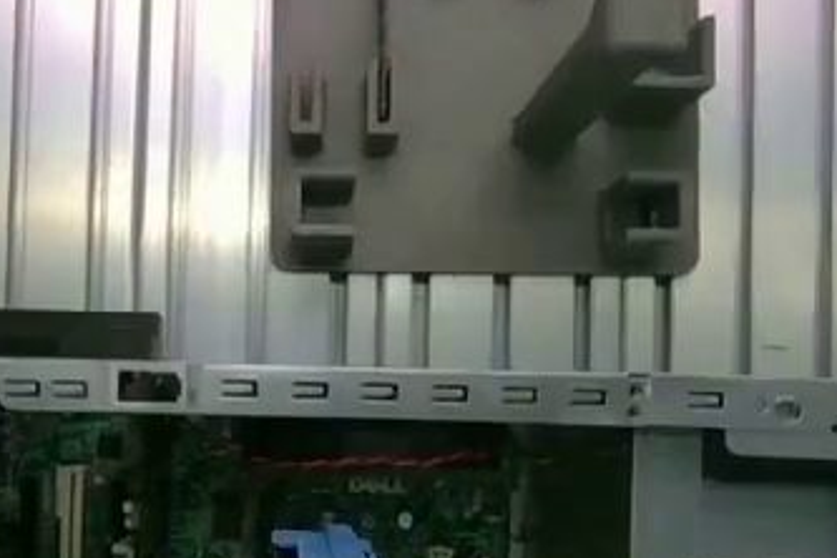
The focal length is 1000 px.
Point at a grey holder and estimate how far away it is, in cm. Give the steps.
Position in the image: (496, 51)
Edges: (276, 42), (713, 45)
Span in the image = √((713 - 276)² + (45 - 42)²) = 437 px
True span ≈ 20.3 cm
Depth = focal length × true span / span in the image = 1000 × 20.3 / 437 = 46.5 cm
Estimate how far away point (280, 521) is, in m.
0.468
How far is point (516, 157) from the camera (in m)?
0.485
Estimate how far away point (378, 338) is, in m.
0.491
